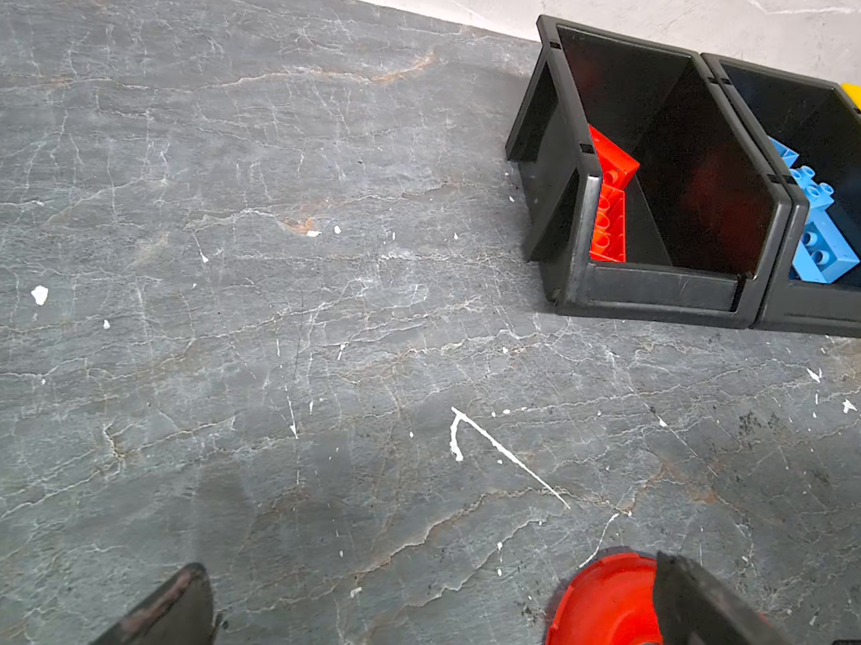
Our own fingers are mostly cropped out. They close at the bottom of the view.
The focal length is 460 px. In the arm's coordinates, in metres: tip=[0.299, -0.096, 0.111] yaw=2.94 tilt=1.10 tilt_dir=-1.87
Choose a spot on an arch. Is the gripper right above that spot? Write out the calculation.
Arch: at (593, 641)
Where the gripper would land: (385, 641)
Gap right in the picture: about 0.080 m
Gap up in the picture: about -0.001 m
Picture right, in the arm's axes = (cos(yaw), sin(yaw)) = (cos(2.94), sin(2.94)) = (-0.980, 0.200)
Picture up, in the arm's axes = (-sin(yaw), cos(yaw)) = (-0.200, -0.980)
Move = gap right * picture right + gap up * picture up = 0.080 * (-0.980, 0.200) + (-0.001) * (-0.200, -0.980) = (-0.078, 0.017) m
Goal = tip + move = (0.299, -0.096) + (-0.078, 0.017) = (0.221, -0.079) m
Length of the move = sqrt((-0.078)^2 + 0.017^2) = 0.080 m
Lined up (within 0.02 m)? 0.080 >= 0.02, so no
